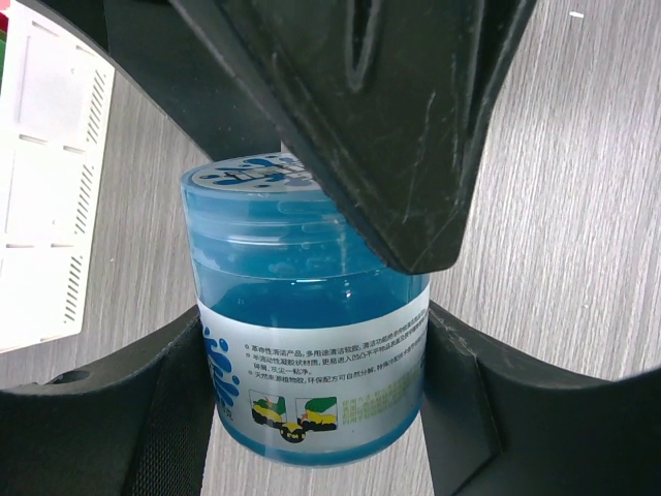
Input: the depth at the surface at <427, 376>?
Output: About 119 mm from the camera.
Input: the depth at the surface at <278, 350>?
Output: About 90 mm from the camera.
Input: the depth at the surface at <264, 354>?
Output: About 91 mm from the camera.
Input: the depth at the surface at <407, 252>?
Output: About 66 mm from the camera.
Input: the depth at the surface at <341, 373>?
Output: About 92 mm from the camera.
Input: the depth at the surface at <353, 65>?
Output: About 52 mm from the camera.
